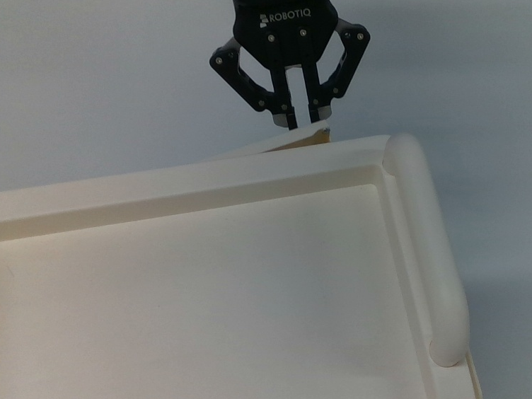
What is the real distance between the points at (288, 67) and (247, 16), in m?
0.051
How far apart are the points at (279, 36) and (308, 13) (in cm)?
3.0
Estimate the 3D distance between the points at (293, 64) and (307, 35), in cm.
2.8
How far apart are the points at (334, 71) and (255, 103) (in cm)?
7.3
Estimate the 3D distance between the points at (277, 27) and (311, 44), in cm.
3.0
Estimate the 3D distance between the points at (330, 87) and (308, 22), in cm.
5.4
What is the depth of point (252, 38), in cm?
49.7
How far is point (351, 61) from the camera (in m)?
0.509
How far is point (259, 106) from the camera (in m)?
0.517
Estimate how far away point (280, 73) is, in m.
0.504
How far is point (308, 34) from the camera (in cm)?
49.0
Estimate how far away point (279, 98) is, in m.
0.517
